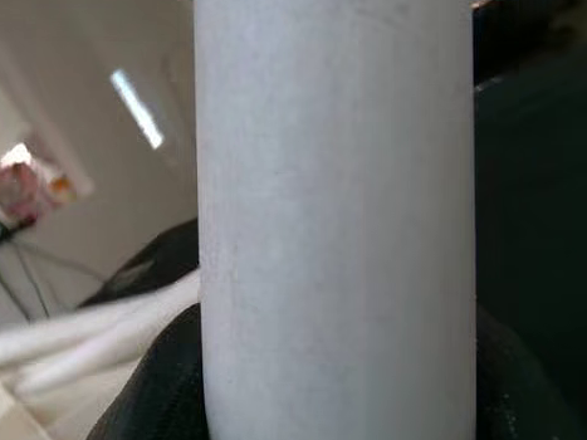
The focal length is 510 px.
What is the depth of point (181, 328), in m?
0.076
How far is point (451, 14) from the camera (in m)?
0.060
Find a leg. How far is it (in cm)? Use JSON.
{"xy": [334, 213], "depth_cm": 5.6}
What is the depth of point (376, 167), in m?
0.056
